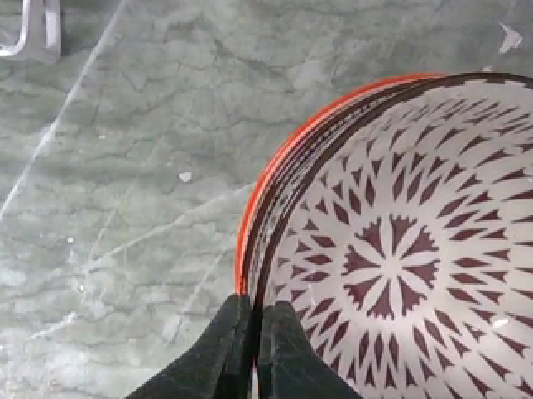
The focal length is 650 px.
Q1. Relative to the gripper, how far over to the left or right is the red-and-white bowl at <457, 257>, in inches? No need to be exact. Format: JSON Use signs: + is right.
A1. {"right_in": 2}

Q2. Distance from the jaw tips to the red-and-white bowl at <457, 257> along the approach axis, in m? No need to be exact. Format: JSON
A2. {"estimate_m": 0.04}

